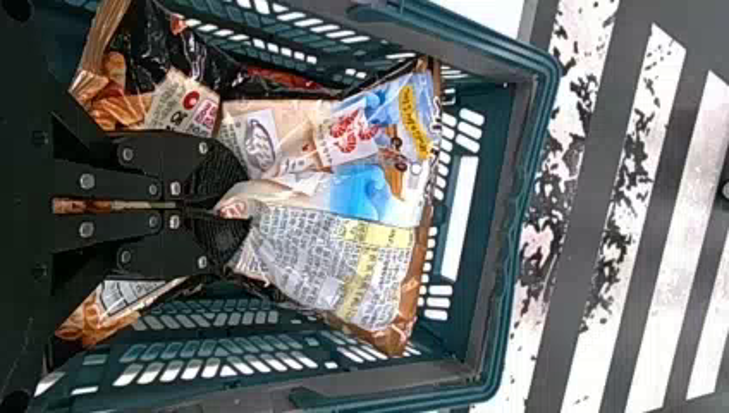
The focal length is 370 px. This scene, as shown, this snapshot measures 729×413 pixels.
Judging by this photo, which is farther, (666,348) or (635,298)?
(666,348)

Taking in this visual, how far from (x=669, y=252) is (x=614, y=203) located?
806 millimetres

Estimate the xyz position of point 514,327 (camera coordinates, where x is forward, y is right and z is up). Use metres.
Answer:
(1.699, 0.688, -0.564)

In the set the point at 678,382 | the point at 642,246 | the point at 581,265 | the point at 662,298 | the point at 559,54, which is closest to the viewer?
the point at 559,54

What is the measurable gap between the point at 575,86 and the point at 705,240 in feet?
6.244

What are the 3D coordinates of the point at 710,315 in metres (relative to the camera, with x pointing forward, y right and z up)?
(2.855, 2.671, -0.858)

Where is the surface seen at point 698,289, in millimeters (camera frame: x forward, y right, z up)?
(2673, 2417, -617)

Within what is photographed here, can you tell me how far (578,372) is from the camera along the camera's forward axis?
80.15 inches

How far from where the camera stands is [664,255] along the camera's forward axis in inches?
92.01

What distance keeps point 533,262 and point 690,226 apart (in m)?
1.589

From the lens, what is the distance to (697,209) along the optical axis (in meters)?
2.466

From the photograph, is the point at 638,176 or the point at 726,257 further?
the point at 726,257

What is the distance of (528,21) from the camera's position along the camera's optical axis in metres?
1.433

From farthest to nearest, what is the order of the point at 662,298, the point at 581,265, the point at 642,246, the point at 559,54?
the point at 662,298 → the point at 642,246 → the point at 581,265 → the point at 559,54

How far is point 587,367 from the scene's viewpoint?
2075 millimetres

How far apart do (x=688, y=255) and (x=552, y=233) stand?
1539 mm

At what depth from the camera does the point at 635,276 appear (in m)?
2.189

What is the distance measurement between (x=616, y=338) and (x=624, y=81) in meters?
1.462

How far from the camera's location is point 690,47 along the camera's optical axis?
2.100m

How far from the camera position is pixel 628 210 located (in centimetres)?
204.2

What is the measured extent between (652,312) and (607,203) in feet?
3.318

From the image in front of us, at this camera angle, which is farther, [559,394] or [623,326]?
[623,326]

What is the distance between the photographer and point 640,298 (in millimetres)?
2261
